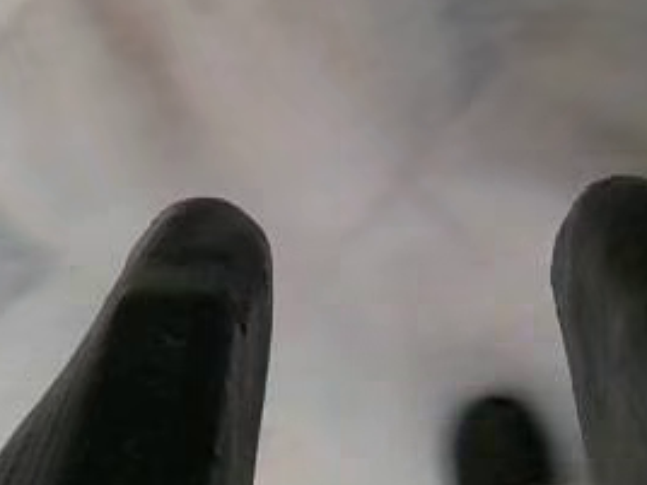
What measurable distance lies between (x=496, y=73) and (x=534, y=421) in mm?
228

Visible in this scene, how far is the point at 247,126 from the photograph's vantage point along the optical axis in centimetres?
65.6

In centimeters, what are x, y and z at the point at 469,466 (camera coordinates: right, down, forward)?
(9.2, 14.0, 61.7)

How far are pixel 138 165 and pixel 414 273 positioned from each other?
0.650 ft

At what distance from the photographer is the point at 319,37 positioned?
65.4 centimetres

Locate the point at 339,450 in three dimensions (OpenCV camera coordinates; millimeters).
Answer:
(11, 135, 646)

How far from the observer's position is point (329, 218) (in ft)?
2.13

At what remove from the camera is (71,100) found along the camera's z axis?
670 millimetres

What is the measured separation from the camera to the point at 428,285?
64.4 centimetres

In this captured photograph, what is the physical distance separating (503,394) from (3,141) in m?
0.38

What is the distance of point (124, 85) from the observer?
66.6 cm

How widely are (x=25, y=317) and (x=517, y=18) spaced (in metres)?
0.39

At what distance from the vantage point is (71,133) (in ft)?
2.19

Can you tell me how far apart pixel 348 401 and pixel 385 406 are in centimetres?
2.4

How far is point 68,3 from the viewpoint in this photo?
0.68 metres

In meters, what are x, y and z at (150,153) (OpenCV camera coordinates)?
(-0.115, -0.060, 0.662)

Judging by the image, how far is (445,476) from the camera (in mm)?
641
